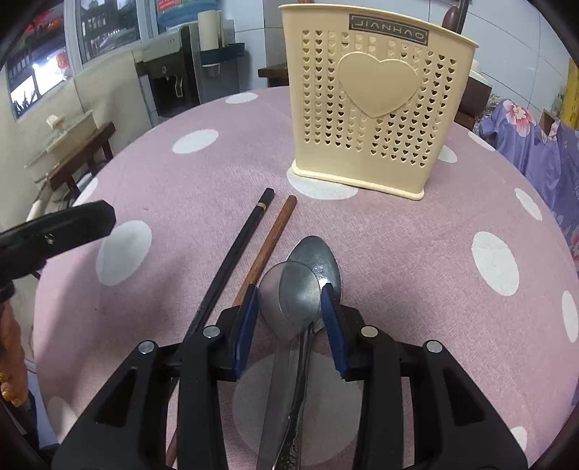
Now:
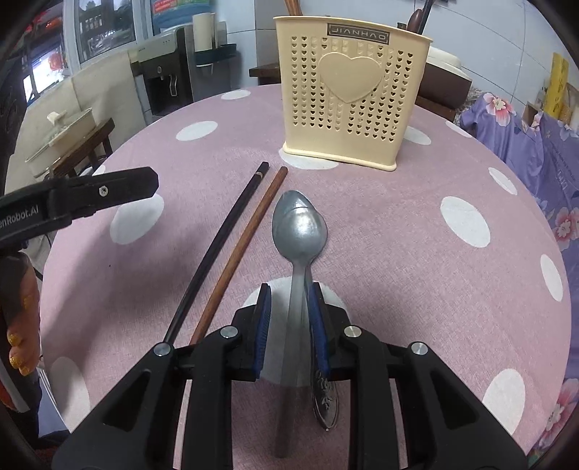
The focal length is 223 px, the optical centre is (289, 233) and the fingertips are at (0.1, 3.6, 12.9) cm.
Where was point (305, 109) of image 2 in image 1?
[319, 122]
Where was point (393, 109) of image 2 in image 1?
[428, 128]
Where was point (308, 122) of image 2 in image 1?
[322, 139]
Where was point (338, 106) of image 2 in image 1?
[361, 121]
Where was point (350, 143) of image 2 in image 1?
[373, 166]
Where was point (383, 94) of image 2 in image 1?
[417, 108]
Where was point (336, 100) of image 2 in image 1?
[358, 113]
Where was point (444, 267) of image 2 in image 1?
[472, 327]
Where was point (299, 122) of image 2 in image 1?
[312, 139]
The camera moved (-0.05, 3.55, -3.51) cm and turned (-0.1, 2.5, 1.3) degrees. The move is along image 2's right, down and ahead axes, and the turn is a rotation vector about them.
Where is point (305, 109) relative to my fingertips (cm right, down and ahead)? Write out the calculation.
Match in image 1: (319, 122)
Lens distortion: too large to triangulate
Depth by eye ≈ 19.8 cm
Right of the camera ≈ 1.6 cm
Down from the camera ≈ -12.5 cm
Offset = (right, down, depth) − fingertips = (1.6, -12.5, 19.8) − (0.1, 3.6, 12.9) = (1.5, -16.1, 6.9) cm
Is that point where the fingertips would close? no
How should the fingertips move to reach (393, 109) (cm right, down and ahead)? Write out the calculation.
Match in image 1: (428, 128)
Lens distortion: too large to triangulate
Depth by eye ≈ 17.1 cm
Right of the camera ≈ 9.9 cm
Down from the camera ≈ -11.8 cm
Offset = (right, down, depth) − fingertips = (9.9, -11.8, 17.1) − (0.1, 3.6, 12.9) = (9.8, -15.4, 4.2) cm
Is that point where the fingertips would close? no
